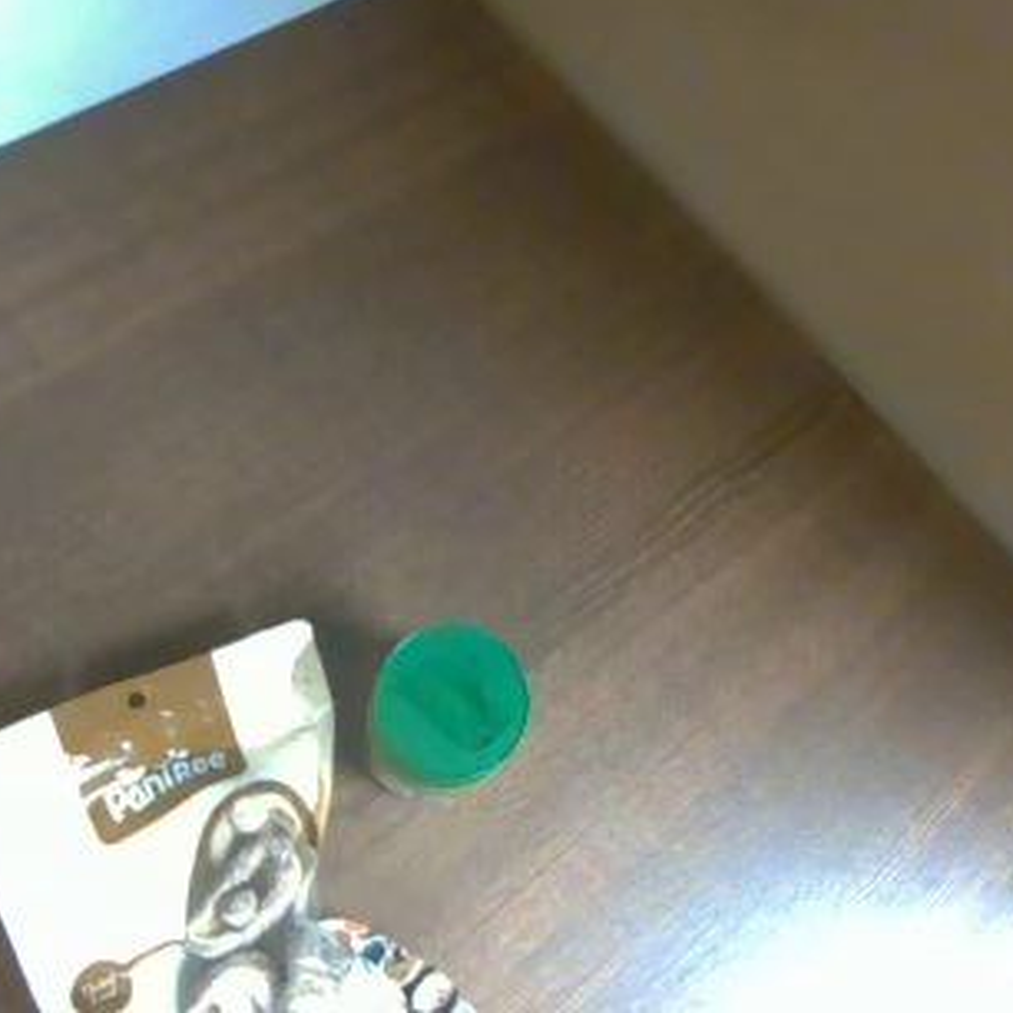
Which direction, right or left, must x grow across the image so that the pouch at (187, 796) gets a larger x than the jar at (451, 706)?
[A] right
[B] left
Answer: [B]
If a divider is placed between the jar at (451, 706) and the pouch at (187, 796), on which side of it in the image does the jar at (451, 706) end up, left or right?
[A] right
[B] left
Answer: [A]
